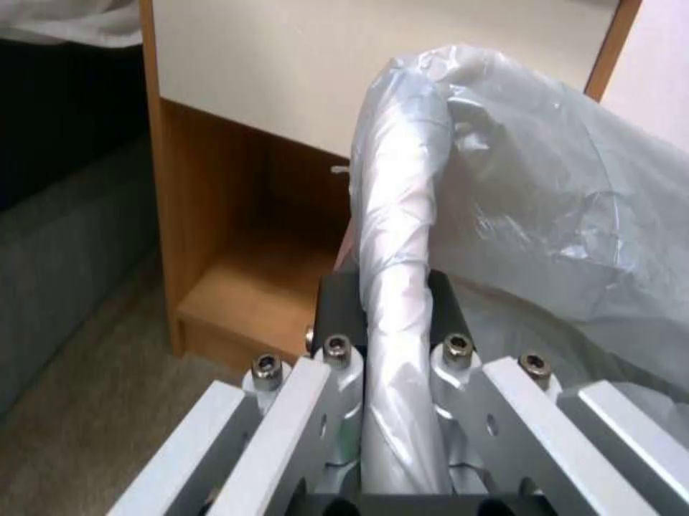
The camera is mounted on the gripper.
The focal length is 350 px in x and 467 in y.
Input: Quick one: depth of the point at (67,135)?
Output: About 0.39 metres
Input: Quick one: depth of the point at (591,78)?
Output: About 0.26 metres
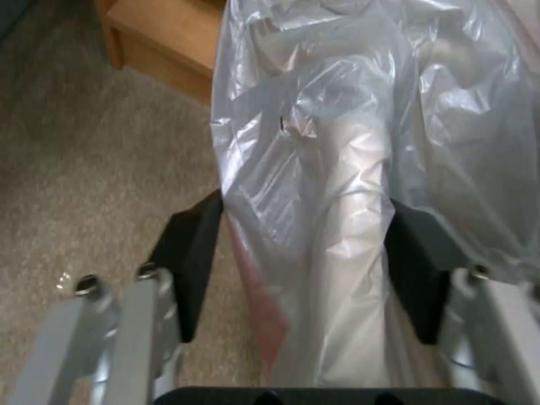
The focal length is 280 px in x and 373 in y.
Input: Quick one: depth of the point at (22,232)?
Output: About 0.33 metres
Input: Quick one: depth of the point at (55,292)?
Output: About 0.32 metres
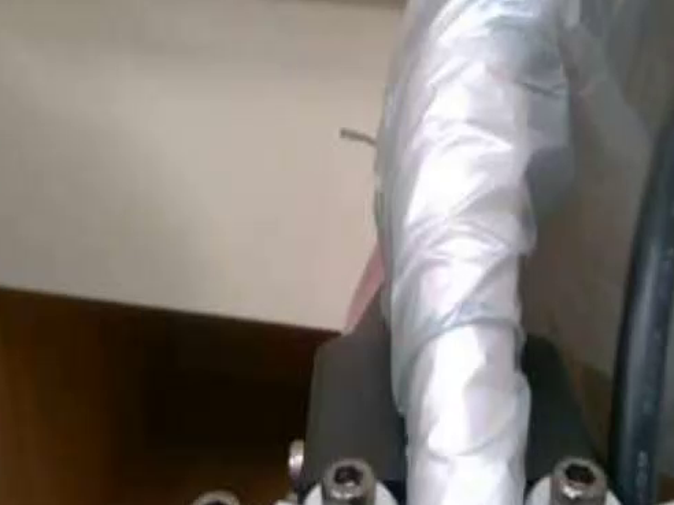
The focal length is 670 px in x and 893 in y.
Input: Quick one: depth of the point at (332,21)?
Output: About 0.31 metres
Input: Quick one: depth of the point at (114,229)?
Output: About 0.37 metres
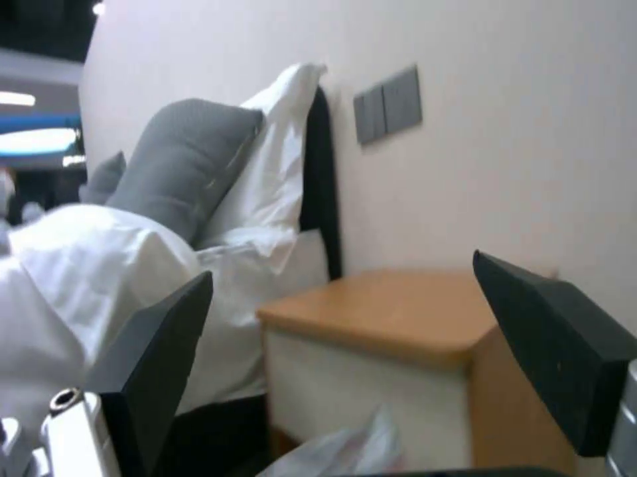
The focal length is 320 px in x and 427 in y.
Input: Quick one: depth of the point at (87,216)?
Output: About 0.45 metres
Input: Quick one: depth of the point at (73,263)?
Output: About 0.41 metres
